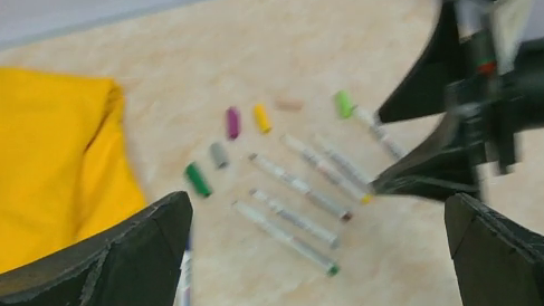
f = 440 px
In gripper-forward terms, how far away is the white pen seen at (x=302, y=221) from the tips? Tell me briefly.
That'd be 6.2 inches.
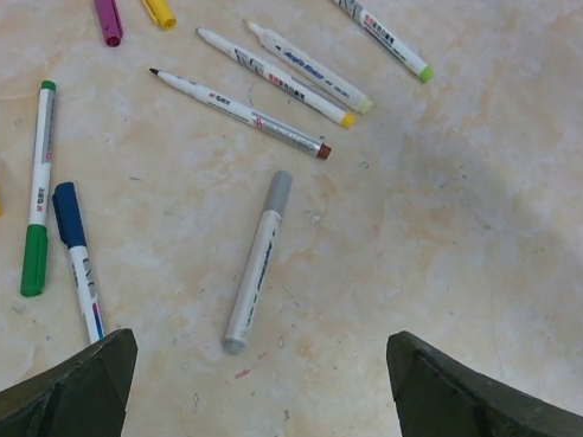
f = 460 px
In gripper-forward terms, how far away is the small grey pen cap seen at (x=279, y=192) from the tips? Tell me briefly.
That'd be 6.3 inches.
